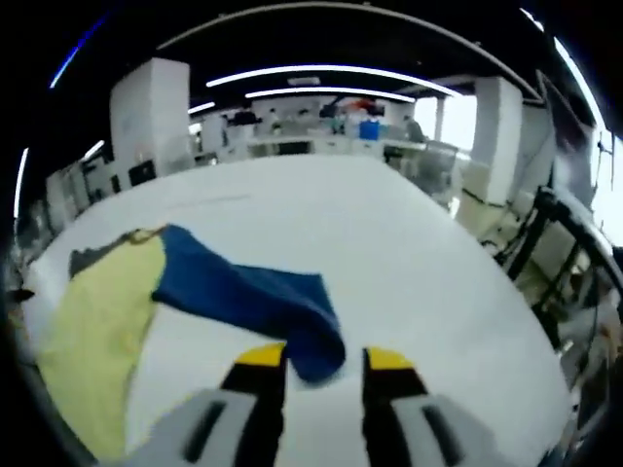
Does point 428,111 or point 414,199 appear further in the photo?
point 428,111

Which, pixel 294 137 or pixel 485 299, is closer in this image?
pixel 485 299

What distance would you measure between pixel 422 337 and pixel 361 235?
0.17 metres

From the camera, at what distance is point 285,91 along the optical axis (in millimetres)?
4451

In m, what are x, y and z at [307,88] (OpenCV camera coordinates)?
(-0.374, -4.707, 4.459)

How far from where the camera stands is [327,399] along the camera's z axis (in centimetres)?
12.3

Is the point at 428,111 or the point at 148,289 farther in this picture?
the point at 428,111

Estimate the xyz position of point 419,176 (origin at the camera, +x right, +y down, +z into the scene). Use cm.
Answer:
(119.4, -91.3, 214.6)

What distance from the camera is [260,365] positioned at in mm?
85

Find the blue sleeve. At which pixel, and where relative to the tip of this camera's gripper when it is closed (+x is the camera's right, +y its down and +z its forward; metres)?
[243, 292], offset (-0.088, -0.015, 0.064)

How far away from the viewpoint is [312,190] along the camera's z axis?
438mm

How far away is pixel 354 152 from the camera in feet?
7.04

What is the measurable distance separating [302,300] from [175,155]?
10.166 ft

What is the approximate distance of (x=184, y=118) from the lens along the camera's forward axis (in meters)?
2.22

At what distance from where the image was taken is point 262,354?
95 millimetres

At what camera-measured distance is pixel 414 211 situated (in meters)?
0.35

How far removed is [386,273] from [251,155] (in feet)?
8.09

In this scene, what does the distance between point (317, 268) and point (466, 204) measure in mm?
3420
